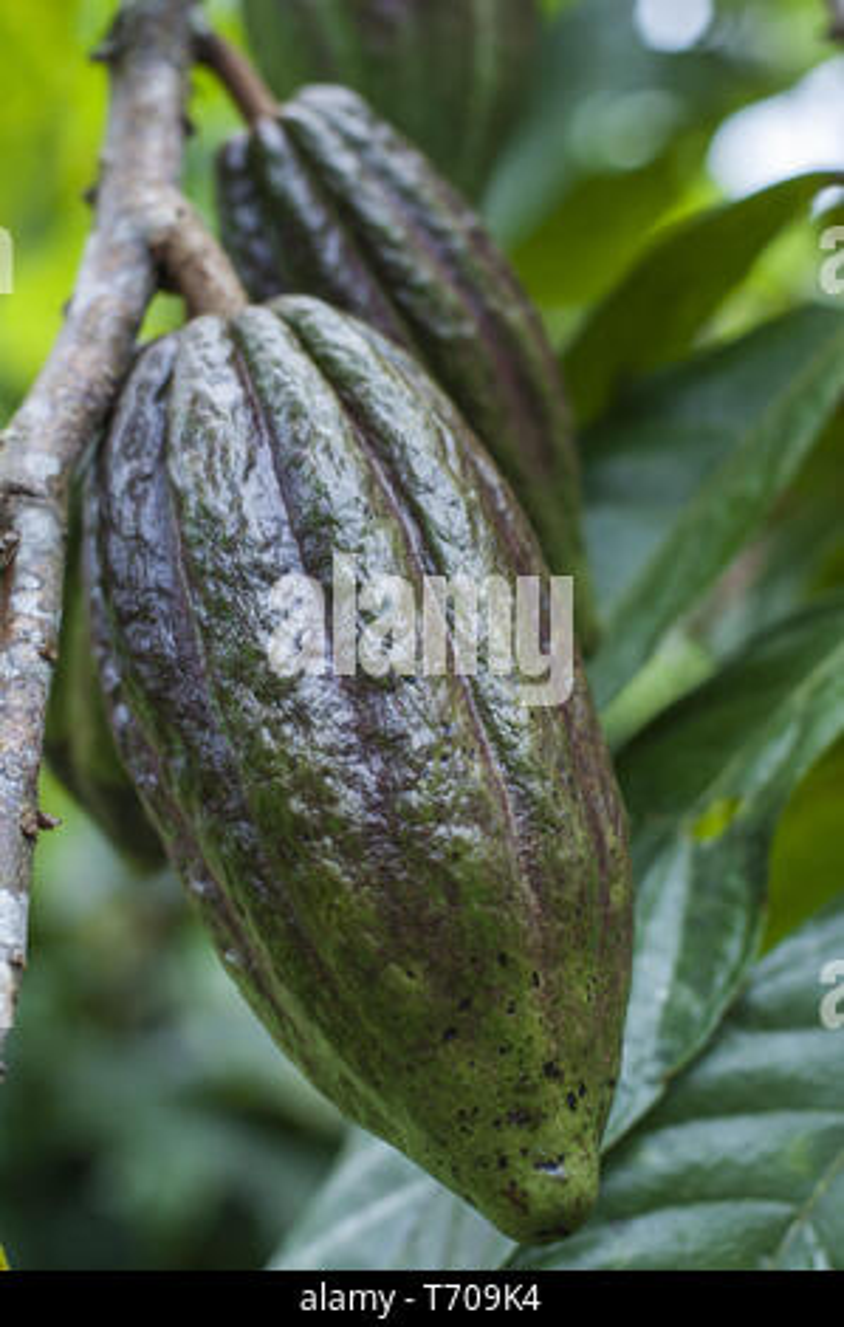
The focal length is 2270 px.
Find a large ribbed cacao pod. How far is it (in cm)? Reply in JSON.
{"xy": [368, 783], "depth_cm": 36.9}
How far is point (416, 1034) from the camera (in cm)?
36.5
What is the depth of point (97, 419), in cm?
41.8
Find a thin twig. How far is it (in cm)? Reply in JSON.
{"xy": [235, 74], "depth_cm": 53.1}
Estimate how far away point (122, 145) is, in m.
0.48
